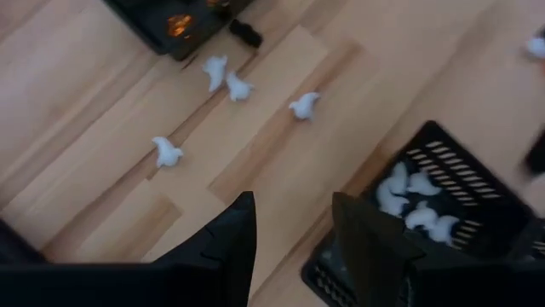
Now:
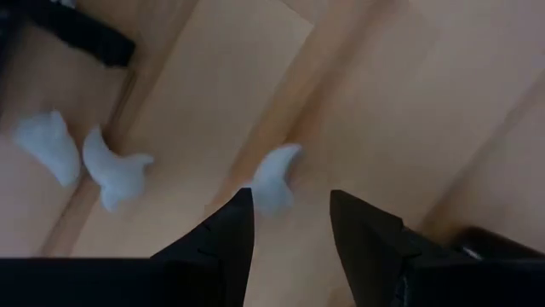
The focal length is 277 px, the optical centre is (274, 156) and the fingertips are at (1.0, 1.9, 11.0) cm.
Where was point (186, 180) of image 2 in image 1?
[267, 98]
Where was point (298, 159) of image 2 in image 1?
[318, 99]
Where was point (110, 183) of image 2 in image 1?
[236, 88]
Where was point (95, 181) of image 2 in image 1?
[228, 88]
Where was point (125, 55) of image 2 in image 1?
[260, 42]
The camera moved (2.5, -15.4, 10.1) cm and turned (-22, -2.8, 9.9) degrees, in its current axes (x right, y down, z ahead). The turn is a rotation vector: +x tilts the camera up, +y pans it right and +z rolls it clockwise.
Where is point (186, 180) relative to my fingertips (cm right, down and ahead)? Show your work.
Same point in image 1: (267, 98)
Lens distortion: small
With the camera's turn undone = (267, 98) rotated by (22, 2.8, -9.9) degrees = (259, -28)
Shift in y = -28 − 180 = -208 px
Pixels from centre = -28 − 156 = -184 px
Depth = (focal length × move down − pixels from centre × move ahead) / shift = (277 × (-15.4) − (-184) × 10.1) / (-208) = (-4265.8 − (-1858.4)) / (-208) = -2407.4 / (-208) = 11.6 cm
Right of the camera = (x − centre x) × depth / focal length = (186 − 274) × 11.6 / 277 = -3.7 cm
Down from the camera = (y − centre y) × depth / focal length = (180 − 156) × 11.6 / 277 = 1.0 cm
From the fingertips = (right, down, depth) − fingertips = (-3.7, 1.0, 11.6) − (1.0, 1.9, 11.0) = (-4.7, -0.9, 0.6) cm
Between the fingers? maybe
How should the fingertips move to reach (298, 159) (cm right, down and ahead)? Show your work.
Same point in image 1: (318, 99)
Lens distortion: small
With the camera's turn undone = (318, 99) rotated by (22, 2.8, -9.9) degrees = (319, -39)
Shift in y = -39 − 159 = -198 px
Pixels from centre = -39 − 156 = -195 px
Depth = (focal length × move down − pixels from centre × move ahead) / shift = (277 × (-15.4) − (-195) × 10.1) / (-198) = (-4265.8 − (-1969.5)) / (-198) = -2296.3 / (-198) = 11.6 cm
Right of the camera = (x − centre x) × depth / focal length = (298 − 274) × 11.6 / 277 = 1.0 cm
Down from the camera = (y − centre y) × depth / focal length = (159 − 156) × 11.6 / 277 = 0.1 cm
From the fingertips = (right, down, depth) − fingertips = (1.0, 0.1, 11.6) − (1.0, 1.9, 11.0) = (0.0, -1.8, 0.6) cm
Between the fingers? maybe
